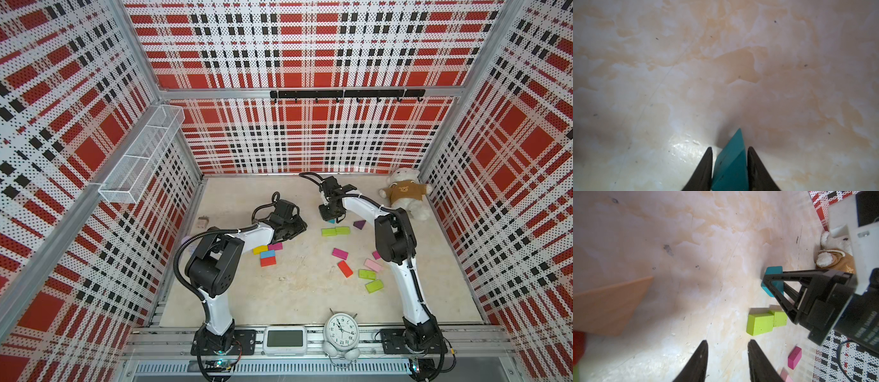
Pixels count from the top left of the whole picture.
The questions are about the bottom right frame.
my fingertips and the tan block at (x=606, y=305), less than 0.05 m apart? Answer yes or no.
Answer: no
